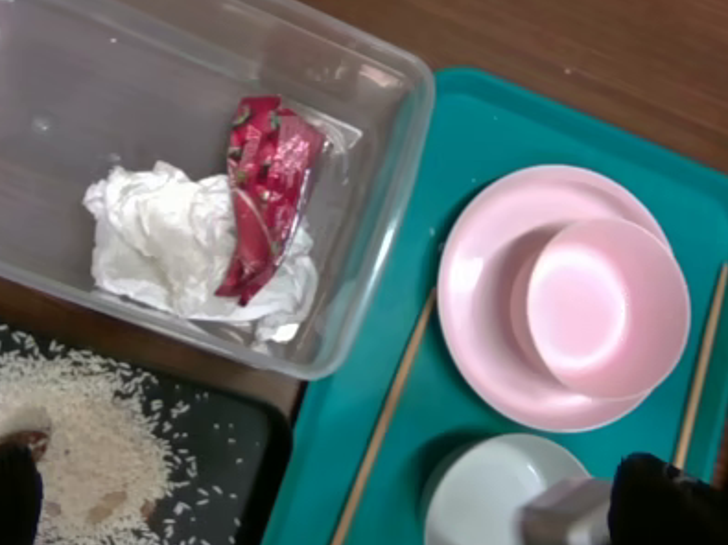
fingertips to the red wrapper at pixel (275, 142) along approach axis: 0.294 meters
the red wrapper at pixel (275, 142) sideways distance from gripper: Left: 0.032 meters
